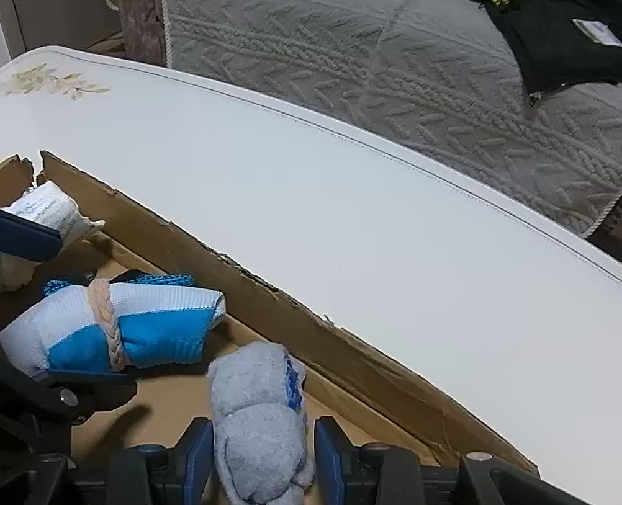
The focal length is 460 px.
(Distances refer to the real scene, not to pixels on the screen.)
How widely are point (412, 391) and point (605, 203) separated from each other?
0.725 m

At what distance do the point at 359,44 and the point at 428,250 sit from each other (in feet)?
2.111

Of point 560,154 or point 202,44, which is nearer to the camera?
point 560,154

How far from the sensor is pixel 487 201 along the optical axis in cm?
26.4

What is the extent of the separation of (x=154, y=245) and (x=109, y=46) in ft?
4.220

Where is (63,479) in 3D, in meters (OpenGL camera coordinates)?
(-0.047, -0.042, -0.071)

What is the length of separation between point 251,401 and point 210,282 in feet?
0.204

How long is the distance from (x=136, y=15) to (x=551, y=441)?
1071 millimetres

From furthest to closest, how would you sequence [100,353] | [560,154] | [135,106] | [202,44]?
[202,44], [560,154], [135,106], [100,353]

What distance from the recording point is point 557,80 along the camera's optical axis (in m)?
0.615

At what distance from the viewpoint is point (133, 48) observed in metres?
0.960

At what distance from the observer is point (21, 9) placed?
0.854 m

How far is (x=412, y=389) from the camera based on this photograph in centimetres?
13.8

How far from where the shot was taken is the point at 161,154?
0.911 ft

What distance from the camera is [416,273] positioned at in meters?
0.225

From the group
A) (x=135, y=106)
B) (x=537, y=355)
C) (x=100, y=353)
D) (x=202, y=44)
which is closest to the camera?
(x=100, y=353)

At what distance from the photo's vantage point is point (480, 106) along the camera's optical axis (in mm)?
717

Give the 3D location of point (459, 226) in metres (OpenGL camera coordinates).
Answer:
(0.083, 0.016, -0.248)

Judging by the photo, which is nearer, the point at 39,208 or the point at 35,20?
the point at 39,208

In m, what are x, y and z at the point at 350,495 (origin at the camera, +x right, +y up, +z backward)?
(0.009, -0.050, -0.086)

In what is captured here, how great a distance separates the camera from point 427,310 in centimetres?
21.1

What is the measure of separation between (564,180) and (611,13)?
35.3 centimetres
